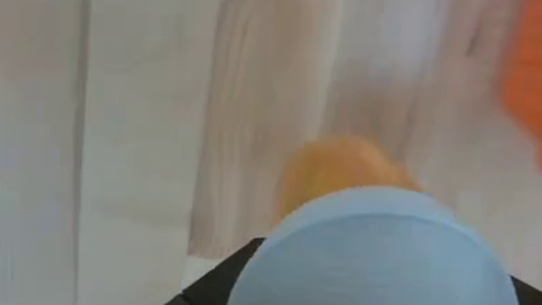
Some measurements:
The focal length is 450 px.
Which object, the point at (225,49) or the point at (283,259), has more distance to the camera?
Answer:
point at (225,49)
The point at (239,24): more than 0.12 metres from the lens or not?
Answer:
yes
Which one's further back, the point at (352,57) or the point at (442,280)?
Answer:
point at (352,57)
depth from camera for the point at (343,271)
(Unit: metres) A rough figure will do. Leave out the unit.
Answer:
0.06
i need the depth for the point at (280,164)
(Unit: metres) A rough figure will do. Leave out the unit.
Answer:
0.17
